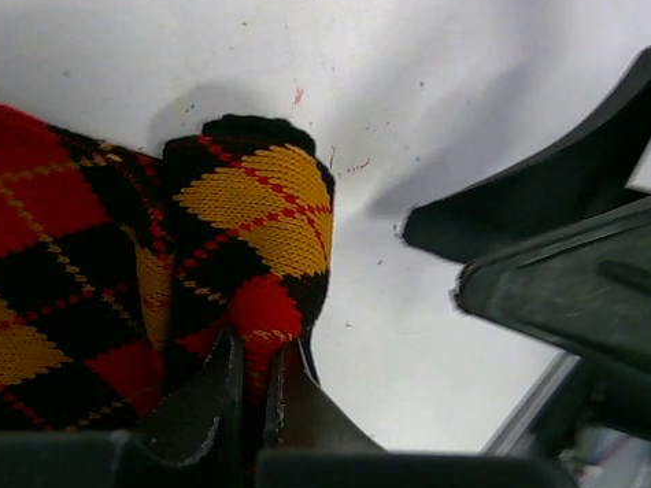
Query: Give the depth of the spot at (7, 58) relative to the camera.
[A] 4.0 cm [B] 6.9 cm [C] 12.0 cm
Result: [C]
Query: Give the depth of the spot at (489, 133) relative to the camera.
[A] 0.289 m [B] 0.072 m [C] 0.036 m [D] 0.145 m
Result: [A]
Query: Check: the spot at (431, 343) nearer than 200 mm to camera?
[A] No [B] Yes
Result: [A]
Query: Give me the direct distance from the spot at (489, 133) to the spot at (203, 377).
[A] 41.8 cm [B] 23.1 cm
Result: [B]
